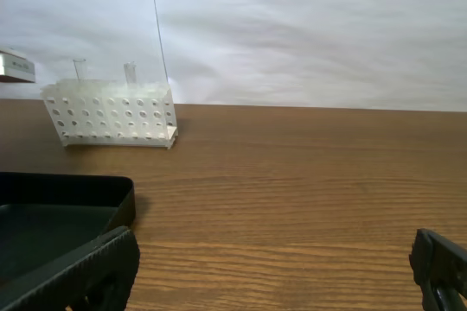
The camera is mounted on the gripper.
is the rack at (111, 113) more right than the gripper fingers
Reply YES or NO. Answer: NO.
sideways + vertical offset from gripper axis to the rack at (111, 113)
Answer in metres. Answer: left by 0.261, then down by 0.074
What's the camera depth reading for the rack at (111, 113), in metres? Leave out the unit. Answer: 0.442
